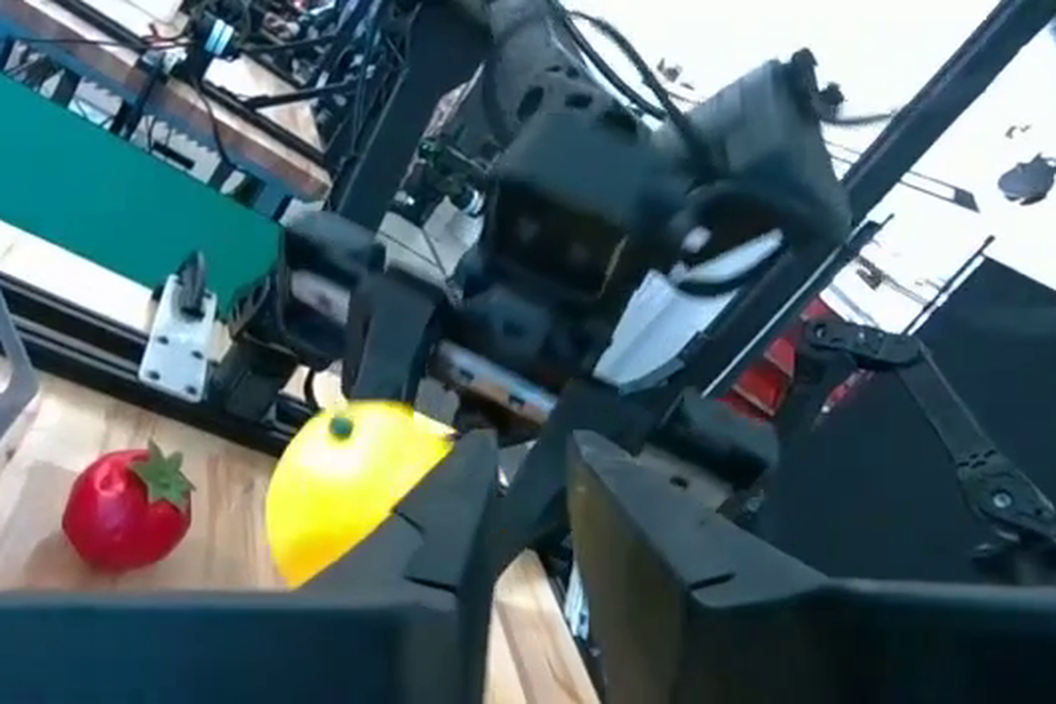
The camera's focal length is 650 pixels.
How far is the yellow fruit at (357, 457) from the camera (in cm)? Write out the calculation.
Real size ≈ 4.7 cm
Edges: (270, 548), (407, 406)
Apparent size = √((407 − 270)² + (548 − 406)²) = 197 px
Distance = focal length × real size ÷ apparent size = 650 × 4.7 ÷ 197 = 15.5 cm
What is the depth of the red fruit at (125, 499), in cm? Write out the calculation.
Real size ≈ 6.7 cm
Edges: (115, 452), (140, 566)
Apparent size = √((140 − 115)² + (566 − 452)²) = 117 px
Distance = focal length × real size ÷ apparent size = 650 × 6.7 ÷ 117 = 37.2 cm
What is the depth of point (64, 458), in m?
0.420
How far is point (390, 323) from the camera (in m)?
0.211
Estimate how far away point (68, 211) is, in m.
1.295
